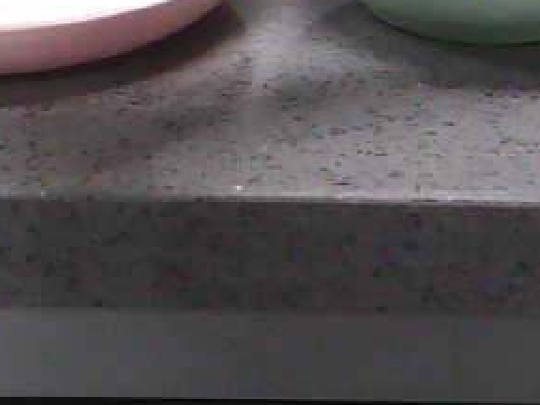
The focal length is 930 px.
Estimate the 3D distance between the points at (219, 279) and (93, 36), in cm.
8.7
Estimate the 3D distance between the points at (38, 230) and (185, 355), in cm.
7.3
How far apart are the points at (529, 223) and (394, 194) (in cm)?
3.8
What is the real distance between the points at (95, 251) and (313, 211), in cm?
6.2
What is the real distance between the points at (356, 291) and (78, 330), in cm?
9.3
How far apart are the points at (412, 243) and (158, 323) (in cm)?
8.8
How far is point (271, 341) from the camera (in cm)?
29.4
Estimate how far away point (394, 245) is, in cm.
25.5
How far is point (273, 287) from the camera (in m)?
0.262
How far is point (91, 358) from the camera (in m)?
0.298
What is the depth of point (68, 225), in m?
0.255
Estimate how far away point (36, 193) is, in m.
0.253
